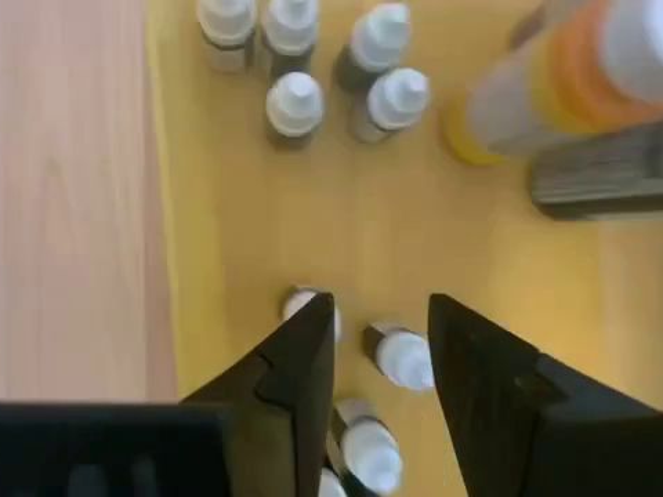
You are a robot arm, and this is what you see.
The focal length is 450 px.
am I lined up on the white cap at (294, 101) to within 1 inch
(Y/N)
N
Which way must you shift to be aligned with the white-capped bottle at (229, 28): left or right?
left
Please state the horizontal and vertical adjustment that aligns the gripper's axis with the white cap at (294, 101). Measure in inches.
left: 0.9 inches, up: 2.0 inches
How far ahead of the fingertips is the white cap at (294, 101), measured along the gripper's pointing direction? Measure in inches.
1.8 inches
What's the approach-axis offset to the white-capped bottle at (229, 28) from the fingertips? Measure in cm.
6.1 centimeters
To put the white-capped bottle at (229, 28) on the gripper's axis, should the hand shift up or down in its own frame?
up
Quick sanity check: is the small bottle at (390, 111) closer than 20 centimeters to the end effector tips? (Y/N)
Y
